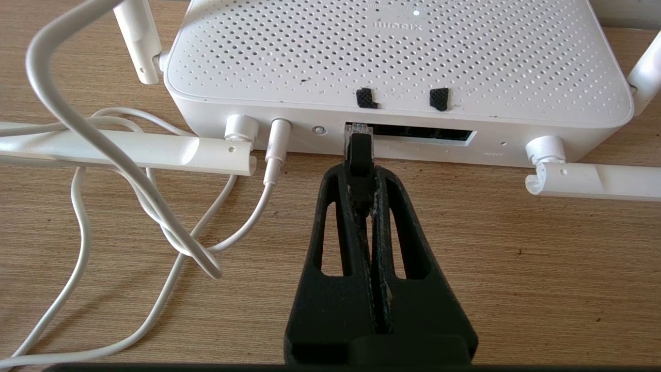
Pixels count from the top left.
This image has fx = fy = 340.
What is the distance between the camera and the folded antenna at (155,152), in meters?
About 0.14 m
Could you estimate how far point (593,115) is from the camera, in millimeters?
About 146 mm
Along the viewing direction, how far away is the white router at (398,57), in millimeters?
About 158 mm
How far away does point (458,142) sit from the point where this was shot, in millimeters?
About 164 mm
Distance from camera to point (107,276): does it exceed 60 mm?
Yes
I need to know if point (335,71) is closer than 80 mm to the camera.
No
